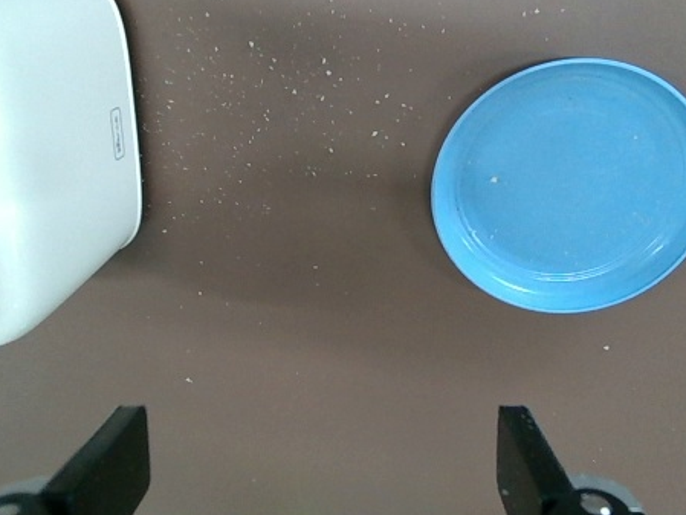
Operator: Swiping the toaster away from the gripper: right or left, from the camera's view?
Robot: left
Operator: Sweeping your eyes across from the right edge, would the blue plate at (576, 173) be seen before or after the midpoint?
Robot: before
Operator: When the gripper slides sideways to push the toaster, which side of the gripper leads, left or right, from the camera's view?
Robot: left
